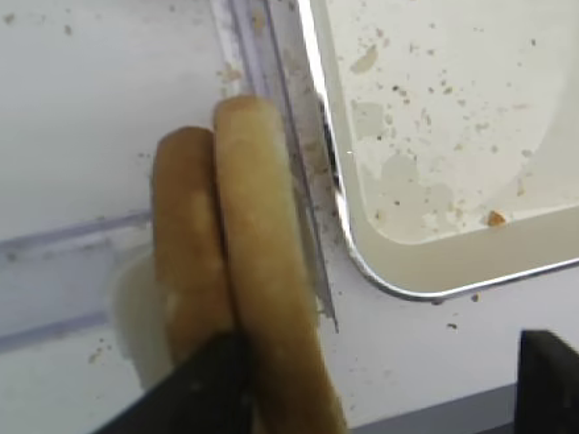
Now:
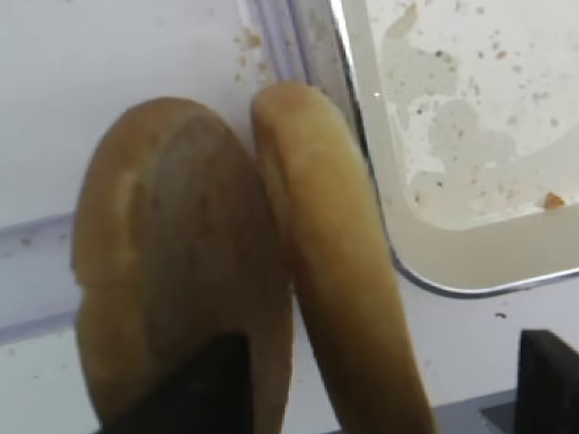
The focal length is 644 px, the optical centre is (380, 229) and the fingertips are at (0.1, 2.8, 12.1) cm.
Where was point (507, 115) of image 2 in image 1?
[454, 142]
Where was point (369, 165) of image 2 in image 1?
[338, 182]
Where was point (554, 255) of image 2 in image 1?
[497, 263]
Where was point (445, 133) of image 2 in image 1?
[401, 158]
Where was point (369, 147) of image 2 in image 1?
[338, 168]
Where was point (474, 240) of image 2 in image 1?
[427, 253]
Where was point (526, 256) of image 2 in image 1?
[472, 265]
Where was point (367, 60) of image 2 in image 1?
[334, 92]
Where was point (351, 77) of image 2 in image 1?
[324, 110]
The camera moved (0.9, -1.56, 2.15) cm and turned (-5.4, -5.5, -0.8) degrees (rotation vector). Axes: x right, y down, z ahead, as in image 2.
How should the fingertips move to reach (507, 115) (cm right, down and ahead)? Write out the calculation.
In image 1: (454, 142)
Lens distortion: small
Without the rotation = (454, 142) rotated by (5.4, 5.5, 0.8) degrees = (521, 79)
Parallax in y = 79 − 115 = -36 px
Pixels from centre = 79 − 229 = -150 px
Depth = (focal length × move down − pixels from centre × move ahead) ÷ parallax = (644 × (-1.56) − (-150) × 2.15) ÷ (-36) = (-1004.64 − (-322.5)) ÷ (-36) = -682.14 ÷ (-36) = 18.9 cm
Right of the camera = (x − centre x) × depth ÷ focal length = (507 − 380) × 18.9 ÷ 644 = 3.7 cm
Down from the camera = (y − centre y) × depth ÷ focal length = (115 − 229) × 18.9 ÷ 644 = -3.3 cm
From the fingertips = (right, down, depth) − fingertips = (3.7, -3.3, 18.9) − (0.1, 2.8, 12.1) = (3.6, -6.1, 6.8) cm
Would closing now pinch that exact spot? no
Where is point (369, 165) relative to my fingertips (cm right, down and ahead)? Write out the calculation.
In image 1: (338, 182)
Lens distortion: small
Without the rotation = (338, 182) rotated by (5.4, 5.5, 0.8) degrees = (401, 120)
Parallax in y = 120 − 165 = -45 px
Pixels from centre = 120 − 229 = -109 px
Depth = (focal length × move down − pixels from centre × move ahead) ÷ parallax = (644 × (-1.56) − (-109) × 2.15) ÷ (-45) = (-1004.64 − (-234.35)) ÷ (-45) = -770.29 ÷ (-45) = 17.1 cm
Right of the camera = (x − centre x) × depth ÷ focal length = (369 − 380) × 17.1 ÷ 644 = -0.3 cm
Down from the camera = (y − centre y) × depth ÷ focal length = (165 − 229) × 17.1 ÷ 644 = -1.7 cm
From the fingertips = (right, down, depth) − fingertips = (-0.3, -1.7, 17.1) − (0.1, 2.8, 12.1) = (-0.4, -4.5, 5.0) cm
Would closing now pinch that exact spot? no
